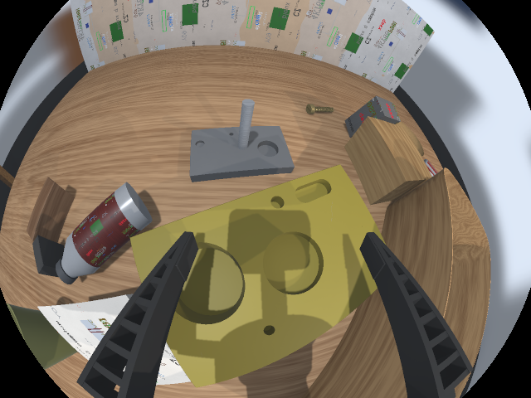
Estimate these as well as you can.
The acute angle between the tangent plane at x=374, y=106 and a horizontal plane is 90 deg.
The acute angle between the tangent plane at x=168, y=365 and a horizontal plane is 37 deg.
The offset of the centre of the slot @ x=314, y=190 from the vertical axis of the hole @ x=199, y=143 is 13.9 cm.
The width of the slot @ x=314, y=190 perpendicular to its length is 1.4 cm.
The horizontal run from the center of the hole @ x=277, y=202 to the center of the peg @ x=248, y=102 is 10.0 cm.
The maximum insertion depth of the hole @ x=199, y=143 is 0.4 cm.
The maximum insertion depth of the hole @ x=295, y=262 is 0.7 cm.
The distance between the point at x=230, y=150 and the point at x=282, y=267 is 14.7 cm.
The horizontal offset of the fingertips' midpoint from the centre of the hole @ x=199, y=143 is 15.0 cm.
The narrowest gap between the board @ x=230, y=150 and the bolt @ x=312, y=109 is 8.8 cm.
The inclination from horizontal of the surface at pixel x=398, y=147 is 0 deg.
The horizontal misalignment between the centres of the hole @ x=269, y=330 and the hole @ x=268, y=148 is 18.5 cm.
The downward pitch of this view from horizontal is 63 deg.
